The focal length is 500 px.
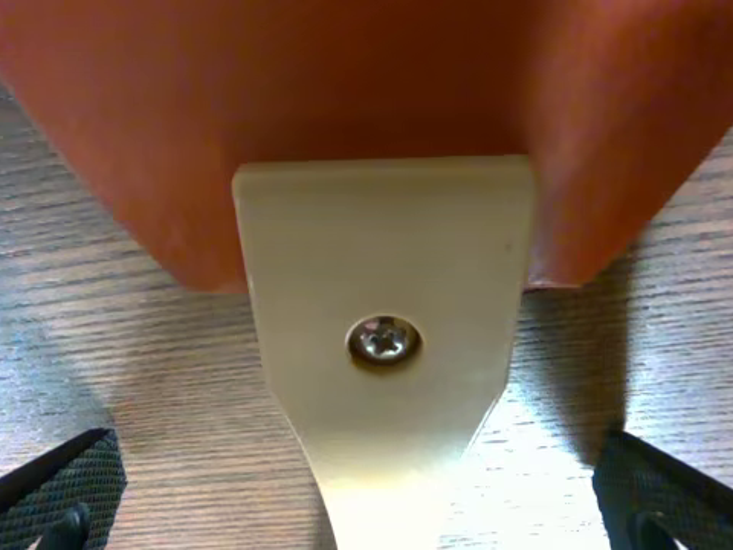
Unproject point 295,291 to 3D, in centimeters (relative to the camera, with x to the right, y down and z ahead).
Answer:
(-0.9, 0.2, 6.2)

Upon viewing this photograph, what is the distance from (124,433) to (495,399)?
0.073 m

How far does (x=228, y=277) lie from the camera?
65 millimetres

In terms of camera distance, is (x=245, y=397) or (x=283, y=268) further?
(x=245, y=397)

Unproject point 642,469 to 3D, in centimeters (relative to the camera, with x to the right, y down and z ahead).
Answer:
(4.5, 3.2, 8.1)

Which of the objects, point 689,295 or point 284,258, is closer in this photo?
point 284,258

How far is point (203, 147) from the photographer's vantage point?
0.186 ft

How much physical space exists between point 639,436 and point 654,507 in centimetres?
2.1

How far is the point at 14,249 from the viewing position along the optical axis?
0.077 m

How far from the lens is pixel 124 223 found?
6.2cm

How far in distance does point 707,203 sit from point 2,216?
0.106 metres

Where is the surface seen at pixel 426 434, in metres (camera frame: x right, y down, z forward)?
(0.009, 0.024, 0.074)

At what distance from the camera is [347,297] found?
6.3 cm

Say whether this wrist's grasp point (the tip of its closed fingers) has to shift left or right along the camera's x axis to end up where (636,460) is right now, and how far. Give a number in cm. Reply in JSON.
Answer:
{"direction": "right", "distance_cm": 4.7}

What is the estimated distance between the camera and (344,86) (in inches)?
2.13

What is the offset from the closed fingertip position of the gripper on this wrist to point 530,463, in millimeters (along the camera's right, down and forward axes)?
(36, 4, 6)

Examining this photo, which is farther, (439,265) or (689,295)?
(689,295)

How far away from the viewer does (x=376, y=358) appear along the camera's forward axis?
6.8 centimetres

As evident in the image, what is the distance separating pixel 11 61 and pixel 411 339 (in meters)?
0.057

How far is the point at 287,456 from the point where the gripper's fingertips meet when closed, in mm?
14

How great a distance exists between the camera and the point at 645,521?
81 millimetres

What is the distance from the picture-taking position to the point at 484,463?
101 millimetres

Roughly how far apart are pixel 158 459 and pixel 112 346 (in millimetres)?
29

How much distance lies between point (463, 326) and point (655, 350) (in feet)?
0.144

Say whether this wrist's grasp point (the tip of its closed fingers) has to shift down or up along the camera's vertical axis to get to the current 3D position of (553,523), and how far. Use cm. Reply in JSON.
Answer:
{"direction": "down", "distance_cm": 2.0}
